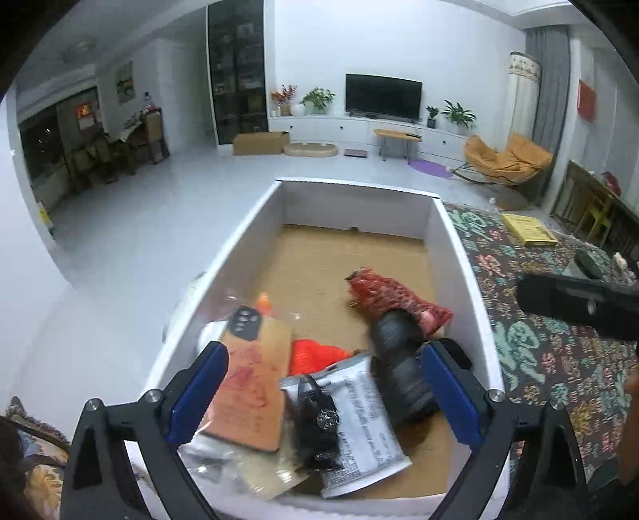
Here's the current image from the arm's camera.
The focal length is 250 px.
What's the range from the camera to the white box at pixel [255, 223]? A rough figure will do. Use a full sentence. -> The estimated depth of the white box at pixel [255, 223] from the camera is 39 centimetres.
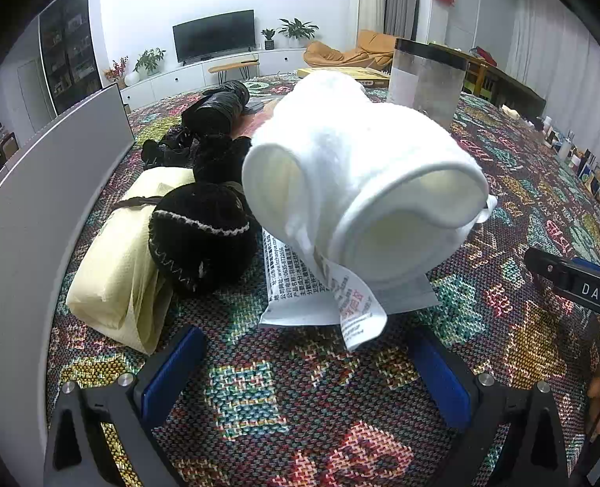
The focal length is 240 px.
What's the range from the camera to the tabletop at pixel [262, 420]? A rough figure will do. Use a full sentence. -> The estimated depth of the tabletop at pixel [262, 420] from the camera is 8 centimetres.
